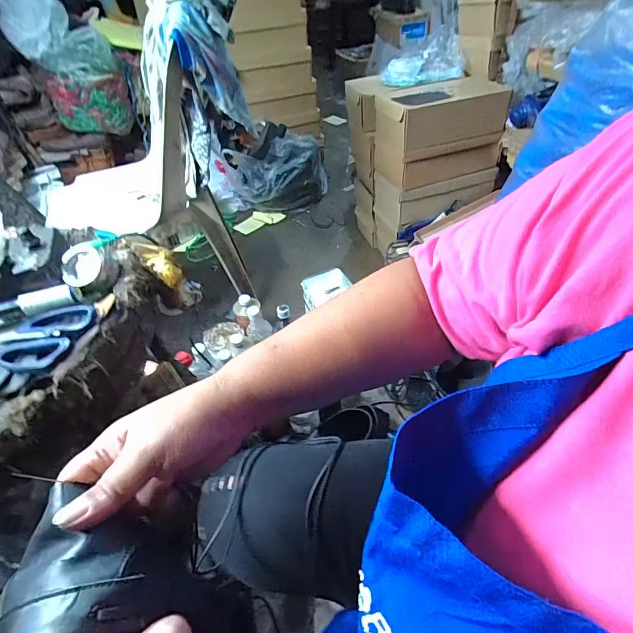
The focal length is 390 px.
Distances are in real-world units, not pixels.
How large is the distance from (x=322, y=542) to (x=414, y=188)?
96.7cm

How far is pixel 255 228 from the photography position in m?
1.581

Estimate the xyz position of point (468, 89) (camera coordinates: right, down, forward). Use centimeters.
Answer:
(40.6, -60.2, 103.2)

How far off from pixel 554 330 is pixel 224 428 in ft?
0.693

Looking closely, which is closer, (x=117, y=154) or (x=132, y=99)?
(x=132, y=99)

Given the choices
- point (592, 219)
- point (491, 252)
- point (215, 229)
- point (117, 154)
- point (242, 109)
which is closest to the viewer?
point (592, 219)

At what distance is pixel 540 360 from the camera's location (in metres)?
0.201

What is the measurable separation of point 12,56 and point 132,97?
1.157 ft

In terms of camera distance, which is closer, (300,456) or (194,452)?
(194,452)

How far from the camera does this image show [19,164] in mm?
1387

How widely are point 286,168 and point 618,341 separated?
1.550 meters

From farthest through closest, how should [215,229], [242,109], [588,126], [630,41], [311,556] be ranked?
[215,229]
[242,109]
[588,126]
[630,41]
[311,556]

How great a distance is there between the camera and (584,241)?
0.592 feet

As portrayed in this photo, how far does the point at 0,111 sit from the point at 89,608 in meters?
1.708

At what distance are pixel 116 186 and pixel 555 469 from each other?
1.244 m

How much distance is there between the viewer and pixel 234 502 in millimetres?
382

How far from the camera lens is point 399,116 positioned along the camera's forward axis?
97.1cm

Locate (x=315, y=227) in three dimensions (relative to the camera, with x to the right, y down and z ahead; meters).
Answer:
(0.001, -0.352, 1.551)

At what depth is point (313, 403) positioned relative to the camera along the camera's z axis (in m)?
0.302

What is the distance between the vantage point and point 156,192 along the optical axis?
100.3 centimetres

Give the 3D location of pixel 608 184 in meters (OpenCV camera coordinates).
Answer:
(0.135, -0.060, 0.174)

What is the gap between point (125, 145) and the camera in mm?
1738

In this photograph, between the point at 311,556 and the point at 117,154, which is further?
the point at 117,154
